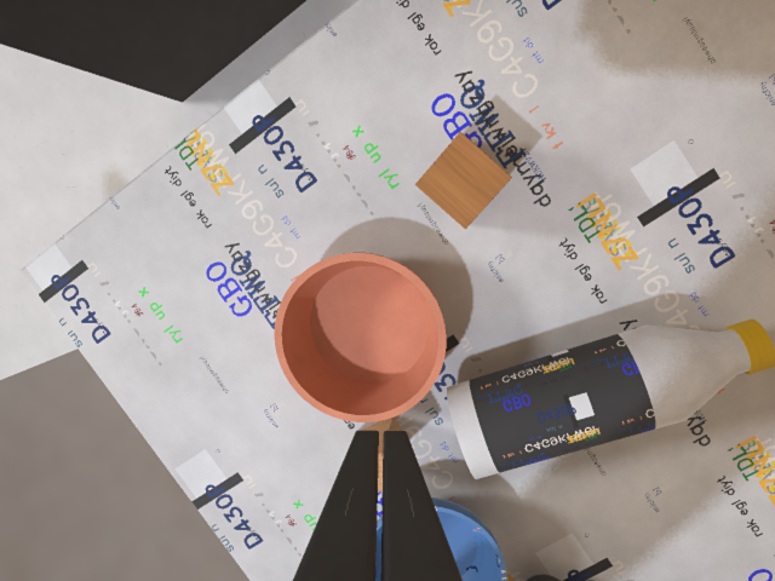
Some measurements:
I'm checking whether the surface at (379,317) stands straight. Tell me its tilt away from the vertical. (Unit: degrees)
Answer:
90 degrees.
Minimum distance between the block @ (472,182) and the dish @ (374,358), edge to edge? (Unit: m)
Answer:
0.040 meters.
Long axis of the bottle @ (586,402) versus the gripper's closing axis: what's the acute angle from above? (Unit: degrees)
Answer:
22 degrees.
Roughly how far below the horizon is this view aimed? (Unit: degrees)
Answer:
78 degrees.
